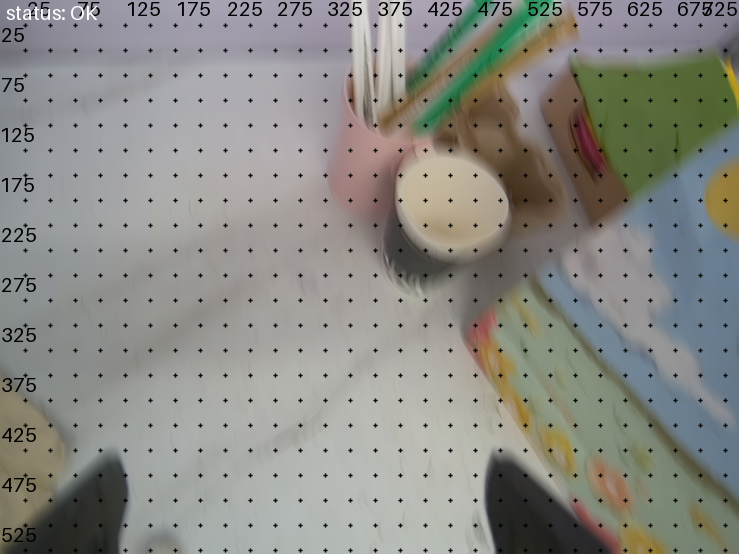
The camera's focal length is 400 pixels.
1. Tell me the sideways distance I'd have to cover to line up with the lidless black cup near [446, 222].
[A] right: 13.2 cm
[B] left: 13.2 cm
A
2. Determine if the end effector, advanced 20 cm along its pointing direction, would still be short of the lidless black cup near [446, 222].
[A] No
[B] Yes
B
